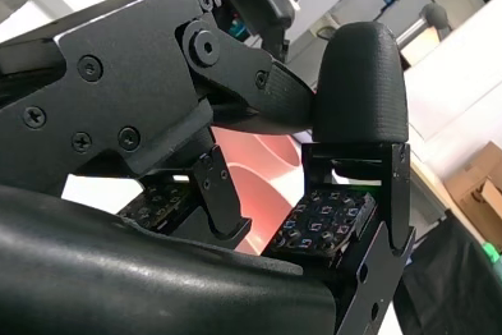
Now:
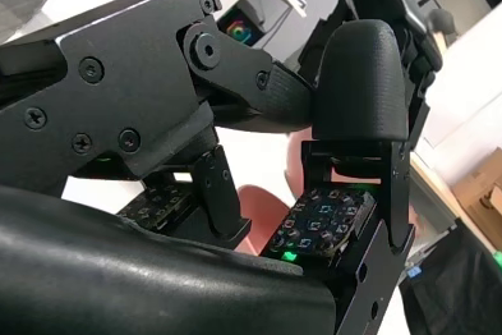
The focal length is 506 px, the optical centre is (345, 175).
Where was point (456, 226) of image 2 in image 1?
[446, 217]
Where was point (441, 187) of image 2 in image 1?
[433, 180]
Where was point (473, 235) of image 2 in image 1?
[463, 227]
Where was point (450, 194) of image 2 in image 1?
[441, 187]
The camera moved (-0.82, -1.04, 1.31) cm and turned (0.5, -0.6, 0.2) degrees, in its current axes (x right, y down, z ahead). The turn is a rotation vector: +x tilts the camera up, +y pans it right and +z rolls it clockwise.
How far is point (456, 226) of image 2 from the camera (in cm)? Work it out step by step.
Match in image 1: (446, 217)
Lens distortion: small
Corrected for the turn = (446, 217) rotated by (-0.5, 0.6, -0.2) degrees = (452, 221)
Parallax in y = 221 − 226 = -5 px, too small to triangulate
Depth by eye ≈ 122.6 cm
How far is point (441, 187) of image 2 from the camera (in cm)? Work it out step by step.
Match in image 1: (433, 180)
Lens distortion: small
Corrected for the turn = (433, 180) rotated by (-0.5, 0.6, -0.2) degrees = (439, 184)
Parallax in y = 184 − 187 = -3 px, too small to triangulate
Depth by eye ≈ 222.9 cm
